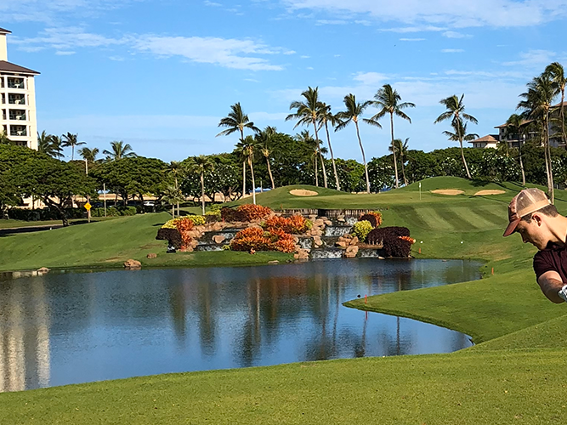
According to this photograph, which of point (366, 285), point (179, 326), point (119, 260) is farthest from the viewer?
point (119, 260)

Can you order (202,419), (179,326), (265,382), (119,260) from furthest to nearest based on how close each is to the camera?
(119,260), (179,326), (265,382), (202,419)

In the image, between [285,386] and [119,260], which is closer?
[285,386]

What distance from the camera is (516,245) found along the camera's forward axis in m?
59.6

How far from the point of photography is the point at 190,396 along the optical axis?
14480 mm

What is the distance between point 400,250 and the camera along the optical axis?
62.5 metres

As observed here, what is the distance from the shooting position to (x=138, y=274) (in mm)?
53739

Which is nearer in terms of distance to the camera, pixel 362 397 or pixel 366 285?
pixel 362 397

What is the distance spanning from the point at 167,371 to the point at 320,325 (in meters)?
9.77

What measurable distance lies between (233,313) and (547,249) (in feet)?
98.9

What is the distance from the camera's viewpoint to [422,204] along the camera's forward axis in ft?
261

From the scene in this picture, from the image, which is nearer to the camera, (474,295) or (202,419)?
(202,419)

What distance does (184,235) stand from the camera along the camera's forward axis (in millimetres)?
65987

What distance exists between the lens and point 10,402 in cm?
1583

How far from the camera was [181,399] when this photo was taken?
1421 cm

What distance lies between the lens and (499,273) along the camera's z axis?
4673cm

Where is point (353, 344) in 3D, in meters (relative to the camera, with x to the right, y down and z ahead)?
(2.73, 5.19, 28.25)

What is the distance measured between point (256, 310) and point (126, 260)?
2673 cm

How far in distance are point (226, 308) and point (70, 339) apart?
30.6 ft

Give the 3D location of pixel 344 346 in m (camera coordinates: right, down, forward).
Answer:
(2.38, 5.22, 28.04)

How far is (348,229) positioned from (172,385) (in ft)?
179

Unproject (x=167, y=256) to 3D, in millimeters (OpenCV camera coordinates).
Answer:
(-9960, 3773, 61755)

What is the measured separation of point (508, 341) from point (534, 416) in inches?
461
